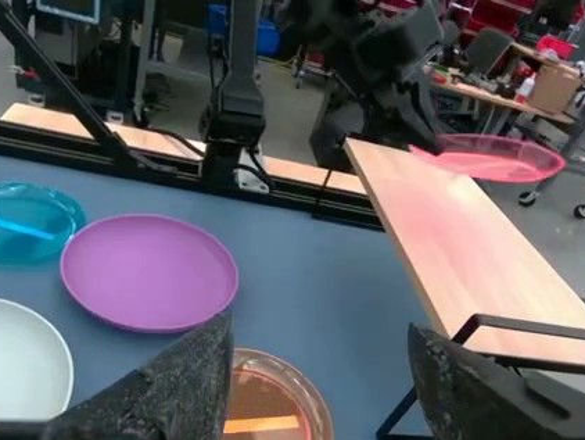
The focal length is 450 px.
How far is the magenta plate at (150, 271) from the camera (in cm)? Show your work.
True size ≈ 18.9 cm
Edge pixels: (61, 274), (237, 274)
Size in the image = 237 − 61 = 176 px
Distance = focal length × true size ÷ size in the image = 450 × 18.9 ÷ 176 = 48.3 cm
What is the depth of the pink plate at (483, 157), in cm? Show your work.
True size ≈ 4.1 cm
Edge pixels: (485, 178), (491, 135)
Size in the image = √((491 − 485)² + (178 − 135)²) = 43 px
Distance = focal length × true size ÷ size in the image = 450 × 4.1 ÷ 43 = 42.9 cm
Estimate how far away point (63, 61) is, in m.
2.505
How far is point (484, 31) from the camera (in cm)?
336.9
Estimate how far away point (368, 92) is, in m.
0.417
